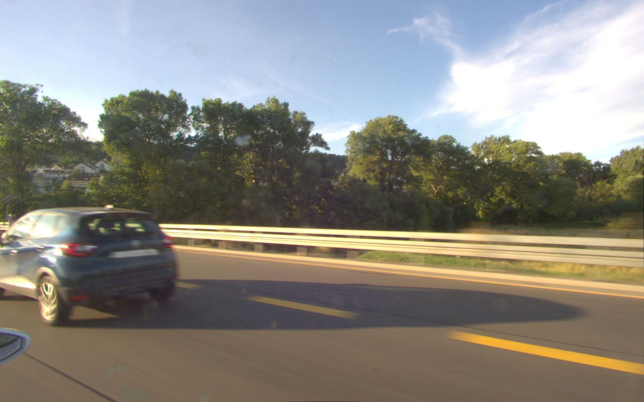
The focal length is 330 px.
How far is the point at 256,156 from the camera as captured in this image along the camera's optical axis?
67.0 m

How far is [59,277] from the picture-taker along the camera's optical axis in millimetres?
4315

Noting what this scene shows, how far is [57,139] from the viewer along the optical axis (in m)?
59.6

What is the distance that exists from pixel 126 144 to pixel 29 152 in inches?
712

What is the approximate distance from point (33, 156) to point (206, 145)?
1060 inches

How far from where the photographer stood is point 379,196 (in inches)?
2795

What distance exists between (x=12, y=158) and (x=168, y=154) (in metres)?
24.8

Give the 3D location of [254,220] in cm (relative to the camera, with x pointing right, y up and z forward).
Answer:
(-1214, -235, 5895)

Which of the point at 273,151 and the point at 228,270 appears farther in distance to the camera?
the point at 273,151

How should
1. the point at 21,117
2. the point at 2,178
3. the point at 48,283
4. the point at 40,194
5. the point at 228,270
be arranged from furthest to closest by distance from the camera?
the point at 40,194 → the point at 2,178 → the point at 21,117 → the point at 228,270 → the point at 48,283

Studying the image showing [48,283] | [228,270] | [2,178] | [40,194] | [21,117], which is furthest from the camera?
[40,194]

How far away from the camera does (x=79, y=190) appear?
56.7 meters

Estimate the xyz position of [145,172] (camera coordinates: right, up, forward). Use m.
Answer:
(-34.98, 6.57, 65.11)

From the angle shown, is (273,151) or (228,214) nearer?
(228,214)

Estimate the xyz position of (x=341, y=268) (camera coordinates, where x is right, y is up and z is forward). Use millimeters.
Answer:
(537, -1610, 9017)

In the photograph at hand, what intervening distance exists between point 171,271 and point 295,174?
66.4 metres

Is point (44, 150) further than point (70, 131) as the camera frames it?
No

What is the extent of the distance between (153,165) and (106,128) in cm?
1009

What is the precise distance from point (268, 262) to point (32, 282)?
5.99 metres

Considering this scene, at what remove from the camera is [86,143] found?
189ft

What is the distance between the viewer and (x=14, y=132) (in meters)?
50.3

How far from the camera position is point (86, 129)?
66.4m

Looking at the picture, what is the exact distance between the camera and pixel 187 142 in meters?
64.3
